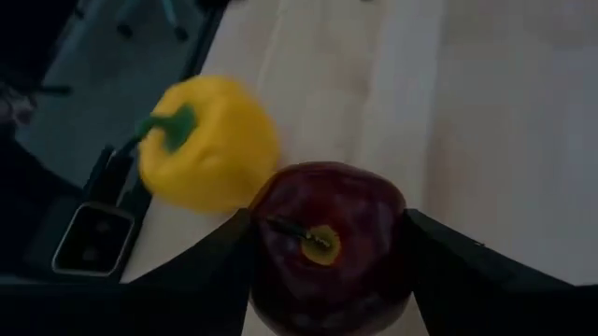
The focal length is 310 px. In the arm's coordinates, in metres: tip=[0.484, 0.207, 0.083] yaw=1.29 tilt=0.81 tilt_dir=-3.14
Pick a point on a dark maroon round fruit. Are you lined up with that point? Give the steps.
Dark maroon round fruit: pixel (326, 247)
Going straight down, the gripper lands at: (330, 221)
Gap right in the image: about 0.002 m
Gap up in the image: about -0.012 m
Image right, in the arm's axes = (cos(yaw), sin(yaw)) = (cos(1.29), sin(1.29)) = (0.277, 0.961)
Image up, in the arm's axes = (-sin(yaw), cos(yaw)) = (-0.961, 0.277)
Move = gap right * image right + gap up * image up = 0.002 * (0.277, 0.961) + (-0.012) * (-0.961, 0.277) = (0.012, -0.001) m
New position = tip + move = (0.484, 0.207) + (0.012, -0.001) = (0.496, 0.206) m
Length of the move = sqrt(0.012^2 + (-0.001)^2) = 0.012 m
Lined up (within 0.02 m)? 0.012 < 0.02, so yes
